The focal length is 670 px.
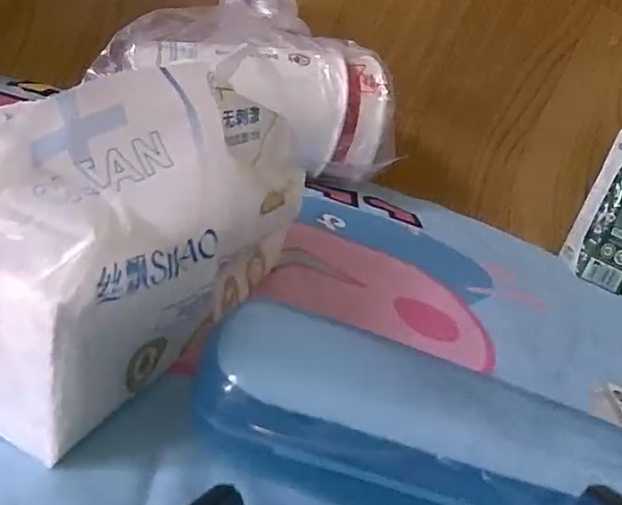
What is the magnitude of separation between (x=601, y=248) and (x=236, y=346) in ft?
1.25

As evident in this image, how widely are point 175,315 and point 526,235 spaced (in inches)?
16.72

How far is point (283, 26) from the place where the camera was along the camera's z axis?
16.47 inches

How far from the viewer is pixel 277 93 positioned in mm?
376

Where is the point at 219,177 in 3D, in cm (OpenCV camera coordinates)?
(-2.7, -2.2, 19.3)

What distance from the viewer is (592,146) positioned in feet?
1.69

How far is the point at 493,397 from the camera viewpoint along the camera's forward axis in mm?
186

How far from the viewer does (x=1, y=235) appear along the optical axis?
0.440 ft

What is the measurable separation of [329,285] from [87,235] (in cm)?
16.4

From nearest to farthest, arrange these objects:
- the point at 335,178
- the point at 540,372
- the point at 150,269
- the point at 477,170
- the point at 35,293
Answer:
the point at 35,293, the point at 150,269, the point at 540,372, the point at 335,178, the point at 477,170

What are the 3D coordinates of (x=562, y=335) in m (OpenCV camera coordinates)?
(0.135, 0.044, 0.338)

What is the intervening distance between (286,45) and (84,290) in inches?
11.57

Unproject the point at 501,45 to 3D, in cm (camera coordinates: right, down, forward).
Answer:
(14.1, -16.4, 48.2)

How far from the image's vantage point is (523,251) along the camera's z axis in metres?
0.46

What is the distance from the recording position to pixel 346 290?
0.961 ft

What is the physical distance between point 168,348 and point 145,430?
2.4cm

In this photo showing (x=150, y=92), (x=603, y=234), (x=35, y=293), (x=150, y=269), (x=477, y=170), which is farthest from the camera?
(x=477, y=170)

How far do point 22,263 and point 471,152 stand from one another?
0.43 meters

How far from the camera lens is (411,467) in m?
0.16

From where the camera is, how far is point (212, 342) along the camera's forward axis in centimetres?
17.6

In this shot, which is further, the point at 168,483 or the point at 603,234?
the point at 603,234

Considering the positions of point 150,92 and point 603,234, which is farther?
point 603,234

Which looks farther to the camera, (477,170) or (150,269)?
(477,170)
